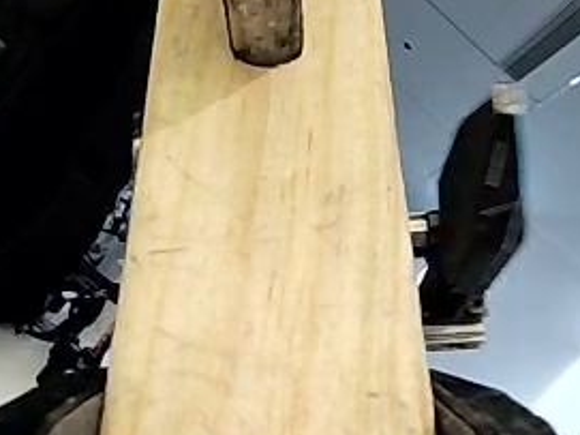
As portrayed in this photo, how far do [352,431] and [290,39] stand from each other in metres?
0.068

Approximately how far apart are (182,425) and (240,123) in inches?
1.97

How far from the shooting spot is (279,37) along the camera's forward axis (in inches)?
4.55

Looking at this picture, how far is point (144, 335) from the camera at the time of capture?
86 millimetres

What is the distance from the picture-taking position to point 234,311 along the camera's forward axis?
88 mm

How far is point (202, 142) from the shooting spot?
10.5cm

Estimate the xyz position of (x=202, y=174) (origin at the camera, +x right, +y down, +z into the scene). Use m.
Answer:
(-0.013, -0.006, 0.102)

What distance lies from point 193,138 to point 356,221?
29mm

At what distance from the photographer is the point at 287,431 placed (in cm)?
7.6

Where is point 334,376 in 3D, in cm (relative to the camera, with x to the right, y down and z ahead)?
(0.6, 2.0, 8.1)

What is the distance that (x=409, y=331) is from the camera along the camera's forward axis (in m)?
0.085

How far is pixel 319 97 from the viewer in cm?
10.9

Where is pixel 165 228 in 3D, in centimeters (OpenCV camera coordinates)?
(-1.8, 0.2, 9.7)

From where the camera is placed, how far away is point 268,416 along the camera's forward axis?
78 mm

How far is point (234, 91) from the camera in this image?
4.41 inches
